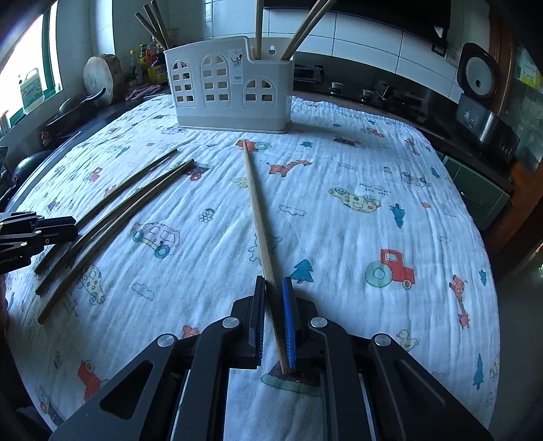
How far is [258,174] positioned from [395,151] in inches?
8.97

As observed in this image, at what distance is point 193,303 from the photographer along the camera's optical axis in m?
0.120

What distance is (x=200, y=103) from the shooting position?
0.258 meters

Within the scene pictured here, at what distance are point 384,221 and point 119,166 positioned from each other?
331mm

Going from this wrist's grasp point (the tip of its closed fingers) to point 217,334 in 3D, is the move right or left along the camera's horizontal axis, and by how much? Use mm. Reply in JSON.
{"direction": "left", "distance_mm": 20}

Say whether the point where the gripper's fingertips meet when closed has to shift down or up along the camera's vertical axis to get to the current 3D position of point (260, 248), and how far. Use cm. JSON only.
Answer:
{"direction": "up", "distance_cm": 2.4}

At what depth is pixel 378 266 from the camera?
139mm

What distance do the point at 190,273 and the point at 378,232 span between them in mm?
149

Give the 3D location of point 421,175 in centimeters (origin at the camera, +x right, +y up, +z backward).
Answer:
(21.3, 7.9, -23.2)

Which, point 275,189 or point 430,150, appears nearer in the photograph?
point 275,189

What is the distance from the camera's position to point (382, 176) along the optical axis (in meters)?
0.215

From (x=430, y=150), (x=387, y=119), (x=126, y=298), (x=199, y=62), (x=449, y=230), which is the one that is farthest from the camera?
(x=387, y=119)

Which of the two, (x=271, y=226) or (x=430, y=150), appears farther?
(x=430, y=150)

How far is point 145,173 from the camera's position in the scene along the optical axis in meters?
0.209

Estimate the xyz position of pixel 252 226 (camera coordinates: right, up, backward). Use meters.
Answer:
(-0.014, 0.004, -0.160)

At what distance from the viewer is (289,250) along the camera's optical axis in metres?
0.147

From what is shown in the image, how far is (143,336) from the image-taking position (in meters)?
0.102

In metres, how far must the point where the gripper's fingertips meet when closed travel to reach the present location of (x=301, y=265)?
0.026

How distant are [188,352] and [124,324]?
3.21 inches

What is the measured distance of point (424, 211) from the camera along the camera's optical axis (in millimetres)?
179

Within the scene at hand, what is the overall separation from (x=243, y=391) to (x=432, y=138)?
0.714 m

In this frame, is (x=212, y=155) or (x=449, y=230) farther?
(x=212, y=155)

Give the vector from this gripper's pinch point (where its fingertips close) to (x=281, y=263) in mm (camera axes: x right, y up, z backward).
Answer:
(6, 15, -11)

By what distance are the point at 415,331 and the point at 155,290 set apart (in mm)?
180

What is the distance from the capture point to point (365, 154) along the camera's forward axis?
0.247m

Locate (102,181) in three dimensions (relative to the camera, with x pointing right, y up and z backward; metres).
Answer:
(-0.224, 0.065, -0.205)

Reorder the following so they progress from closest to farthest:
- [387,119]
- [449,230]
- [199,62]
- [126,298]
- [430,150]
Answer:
[126,298], [449,230], [199,62], [430,150], [387,119]
